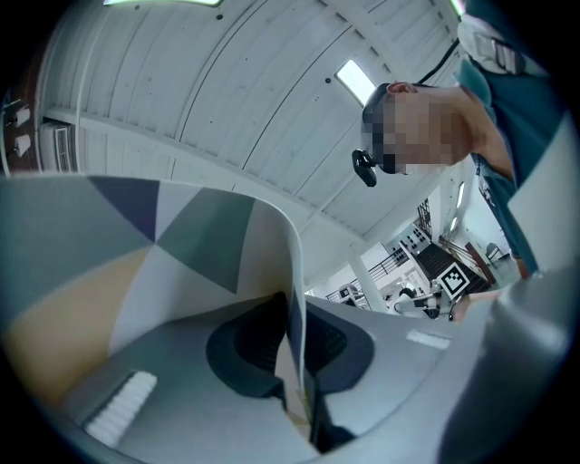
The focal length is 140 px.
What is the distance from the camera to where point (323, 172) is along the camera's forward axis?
5.366ft

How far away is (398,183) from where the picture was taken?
1.973 metres

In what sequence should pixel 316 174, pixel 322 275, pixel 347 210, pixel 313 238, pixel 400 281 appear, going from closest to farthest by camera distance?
pixel 316 174 < pixel 347 210 < pixel 313 238 < pixel 322 275 < pixel 400 281

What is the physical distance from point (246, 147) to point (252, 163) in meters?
0.190

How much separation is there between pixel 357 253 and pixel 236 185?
112.61 inches

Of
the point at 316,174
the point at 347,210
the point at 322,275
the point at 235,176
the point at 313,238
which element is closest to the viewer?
the point at 235,176

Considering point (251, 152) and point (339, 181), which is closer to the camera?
point (251, 152)

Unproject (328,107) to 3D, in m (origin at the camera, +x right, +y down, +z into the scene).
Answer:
(0.432, -1.271, 1.096)

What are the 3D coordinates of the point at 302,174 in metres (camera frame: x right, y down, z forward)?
(0.192, -0.690, 1.608)

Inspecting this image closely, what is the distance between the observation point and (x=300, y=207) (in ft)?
5.613

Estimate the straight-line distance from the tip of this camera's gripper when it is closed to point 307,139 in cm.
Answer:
160.9

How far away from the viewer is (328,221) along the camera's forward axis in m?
2.000

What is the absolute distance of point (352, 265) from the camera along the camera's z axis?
9.247ft

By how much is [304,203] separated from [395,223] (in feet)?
6.826

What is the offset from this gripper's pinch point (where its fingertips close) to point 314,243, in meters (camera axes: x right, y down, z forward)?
(0.529, 0.203, 2.533)

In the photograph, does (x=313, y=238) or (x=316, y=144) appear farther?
(x=313, y=238)

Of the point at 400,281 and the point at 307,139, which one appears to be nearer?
the point at 307,139

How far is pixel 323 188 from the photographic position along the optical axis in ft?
5.905

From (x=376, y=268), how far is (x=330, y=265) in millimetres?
6568

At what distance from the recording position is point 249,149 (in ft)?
4.226

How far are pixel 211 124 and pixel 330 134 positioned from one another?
1246mm

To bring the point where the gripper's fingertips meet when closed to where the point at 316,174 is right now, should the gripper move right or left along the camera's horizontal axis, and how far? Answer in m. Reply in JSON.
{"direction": "right", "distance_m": 0.373}

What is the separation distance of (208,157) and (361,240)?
2.923 meters

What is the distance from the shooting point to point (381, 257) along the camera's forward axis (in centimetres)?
779.2

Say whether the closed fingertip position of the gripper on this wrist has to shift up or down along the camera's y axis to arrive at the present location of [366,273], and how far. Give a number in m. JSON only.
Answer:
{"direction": "down", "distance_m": 0.873}

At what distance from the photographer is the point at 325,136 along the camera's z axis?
131.8 cm

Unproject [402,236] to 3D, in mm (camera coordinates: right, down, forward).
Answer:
(8590, 497, 8328)
